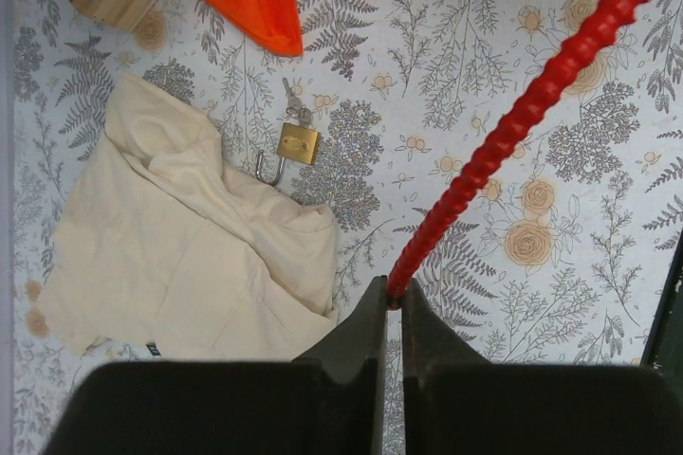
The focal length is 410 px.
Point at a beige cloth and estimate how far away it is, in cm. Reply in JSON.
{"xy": [194, 269], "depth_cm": 37.2}
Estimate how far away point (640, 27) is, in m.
0.310
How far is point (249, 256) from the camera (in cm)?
37.0
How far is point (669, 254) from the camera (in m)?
0.328
